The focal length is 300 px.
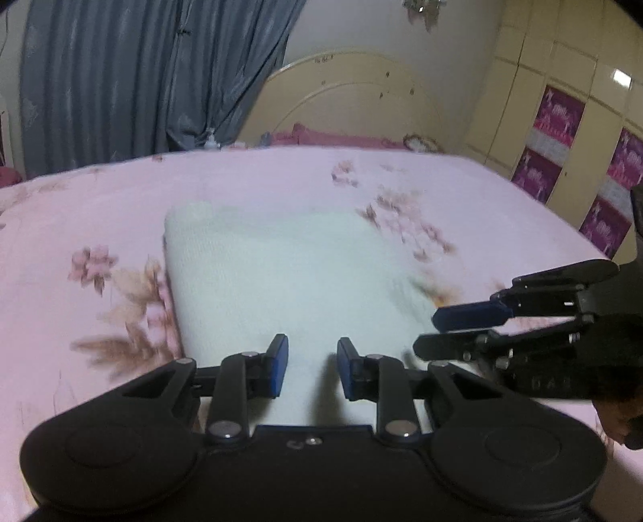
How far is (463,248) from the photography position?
1.246ft

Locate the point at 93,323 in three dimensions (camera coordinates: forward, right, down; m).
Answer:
(0.170, -0.158, 0.036)

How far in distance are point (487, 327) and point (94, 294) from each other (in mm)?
271

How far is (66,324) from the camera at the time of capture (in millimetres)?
159

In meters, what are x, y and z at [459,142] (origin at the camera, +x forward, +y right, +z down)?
(2.256, 1.289, -1.157)

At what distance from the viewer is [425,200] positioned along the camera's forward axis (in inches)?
19.00

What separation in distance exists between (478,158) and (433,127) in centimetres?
58.7

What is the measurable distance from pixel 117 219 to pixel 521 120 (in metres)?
2.73

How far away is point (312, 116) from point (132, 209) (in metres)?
1.52

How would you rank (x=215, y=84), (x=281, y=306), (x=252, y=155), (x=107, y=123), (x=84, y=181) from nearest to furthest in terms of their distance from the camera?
(x=281, y=306), (x=84, y=181), (x=252, y=155), (x=107, y=123), (x=215, y=84)

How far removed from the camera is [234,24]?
1020 mm

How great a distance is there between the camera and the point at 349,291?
0.20 meters

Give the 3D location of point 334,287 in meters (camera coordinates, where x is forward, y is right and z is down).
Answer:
(0.203, 0.014, 0.010)

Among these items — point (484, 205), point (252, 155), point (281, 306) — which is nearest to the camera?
point (281, 306)

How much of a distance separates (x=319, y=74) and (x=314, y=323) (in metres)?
1.66

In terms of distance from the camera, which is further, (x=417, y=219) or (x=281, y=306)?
(x=417, y=219)

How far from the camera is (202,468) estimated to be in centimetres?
4.8

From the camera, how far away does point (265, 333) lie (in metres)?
0.16

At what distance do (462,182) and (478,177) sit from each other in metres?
0.13

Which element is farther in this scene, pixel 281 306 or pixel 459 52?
pixel 459 52

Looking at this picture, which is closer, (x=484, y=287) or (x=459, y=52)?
(x=484, y=287)

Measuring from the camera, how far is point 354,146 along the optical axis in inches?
64.15

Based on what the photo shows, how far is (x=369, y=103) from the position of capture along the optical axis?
1.66 metres
